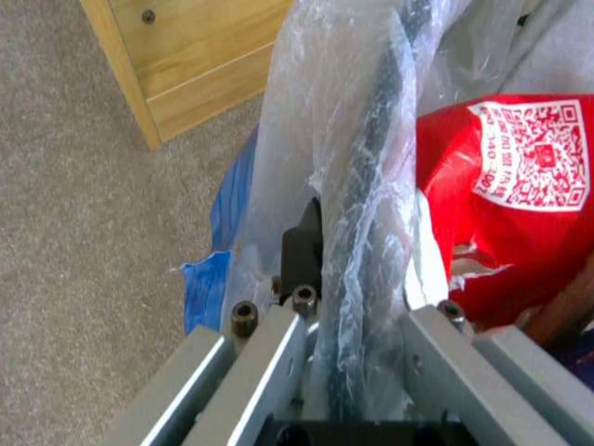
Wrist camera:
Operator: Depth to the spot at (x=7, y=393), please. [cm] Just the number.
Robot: 31.9
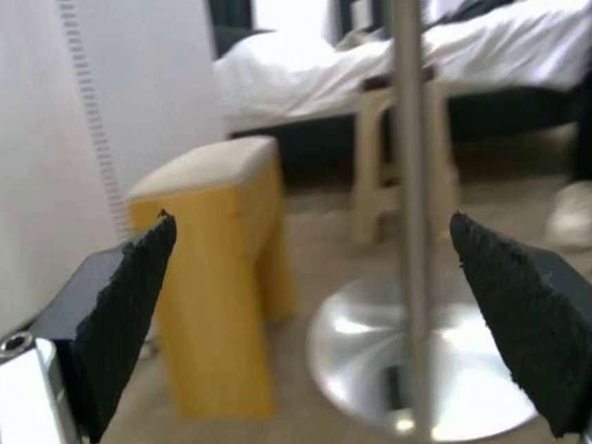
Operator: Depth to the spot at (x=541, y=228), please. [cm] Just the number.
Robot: 114.3
